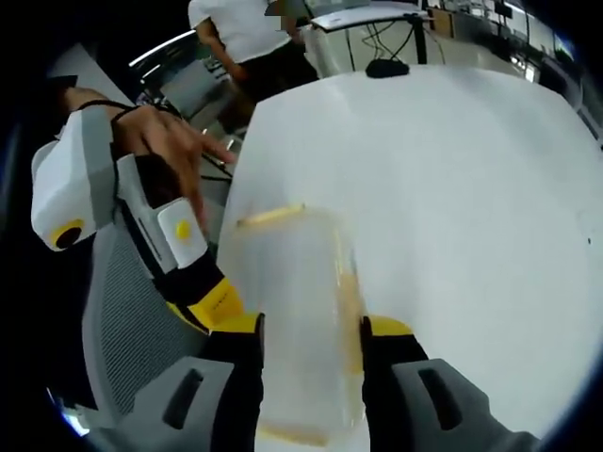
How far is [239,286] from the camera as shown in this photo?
225 millimetres

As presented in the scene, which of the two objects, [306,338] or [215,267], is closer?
[215,267]

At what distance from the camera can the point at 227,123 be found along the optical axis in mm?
1530

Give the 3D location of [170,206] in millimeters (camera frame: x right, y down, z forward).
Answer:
(-63, -10, 75)

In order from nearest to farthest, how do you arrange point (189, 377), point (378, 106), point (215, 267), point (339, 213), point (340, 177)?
point (189, 377), point (215, 267), point (339, 213), point (340, 177), point (378, 106)

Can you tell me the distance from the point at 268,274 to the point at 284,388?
5.13 inches

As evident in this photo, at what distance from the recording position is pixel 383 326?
0.09m

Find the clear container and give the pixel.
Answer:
[297,320]

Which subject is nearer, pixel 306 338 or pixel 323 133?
pixel 306 338

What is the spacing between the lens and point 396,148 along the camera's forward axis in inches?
9.02

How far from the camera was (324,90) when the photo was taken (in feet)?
1.16

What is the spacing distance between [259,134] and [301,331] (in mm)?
349

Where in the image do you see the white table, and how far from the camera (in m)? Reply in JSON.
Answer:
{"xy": [452, 188], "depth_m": 0.181}

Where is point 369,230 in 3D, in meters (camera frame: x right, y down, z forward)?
(0.062, 0.001, 0.198)

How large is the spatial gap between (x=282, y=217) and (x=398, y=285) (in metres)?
0.15

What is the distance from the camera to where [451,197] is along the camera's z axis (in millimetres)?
178

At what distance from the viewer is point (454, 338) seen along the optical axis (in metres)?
0.12

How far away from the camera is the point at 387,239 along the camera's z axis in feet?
0.61

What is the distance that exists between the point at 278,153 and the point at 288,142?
2.7cm
